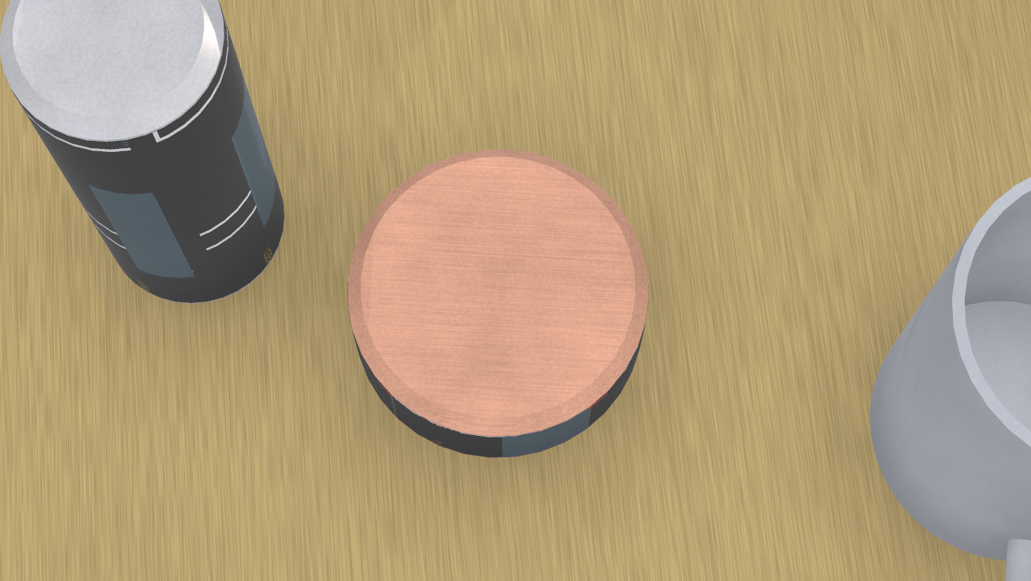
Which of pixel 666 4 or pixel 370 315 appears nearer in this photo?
pixel 370 315

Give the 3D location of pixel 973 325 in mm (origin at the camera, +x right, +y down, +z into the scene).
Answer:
(135, 10, 558)

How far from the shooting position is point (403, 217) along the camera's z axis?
0.54 m

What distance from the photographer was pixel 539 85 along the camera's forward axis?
0.59 m

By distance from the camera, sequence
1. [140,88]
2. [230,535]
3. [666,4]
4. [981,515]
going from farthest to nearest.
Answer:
1. [666,4]
2. [230,535]
3. [981,515]
4. [140,88]

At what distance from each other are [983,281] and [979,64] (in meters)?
0.09

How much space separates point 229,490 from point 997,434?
8.71 inches

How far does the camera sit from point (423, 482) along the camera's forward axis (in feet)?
1.79

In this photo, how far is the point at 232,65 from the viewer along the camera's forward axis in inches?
18.16

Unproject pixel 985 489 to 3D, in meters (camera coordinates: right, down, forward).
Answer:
(0.120, 0.051, 0.483)

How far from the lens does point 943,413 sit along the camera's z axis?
473 mm

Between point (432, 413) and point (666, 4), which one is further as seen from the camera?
point (666, 4)

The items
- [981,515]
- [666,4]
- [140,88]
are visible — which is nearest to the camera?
[140,88]

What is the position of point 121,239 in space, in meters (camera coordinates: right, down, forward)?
(-0.107, -0.014, 0.513)

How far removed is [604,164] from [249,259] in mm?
113

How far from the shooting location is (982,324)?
0.56 metres

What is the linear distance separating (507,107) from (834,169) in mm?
102

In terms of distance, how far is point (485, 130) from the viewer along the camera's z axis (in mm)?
581

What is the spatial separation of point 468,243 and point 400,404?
0.05 metres

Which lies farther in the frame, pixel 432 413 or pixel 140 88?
pixel 432 413

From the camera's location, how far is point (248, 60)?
0.59 metres

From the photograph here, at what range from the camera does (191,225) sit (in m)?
0.50
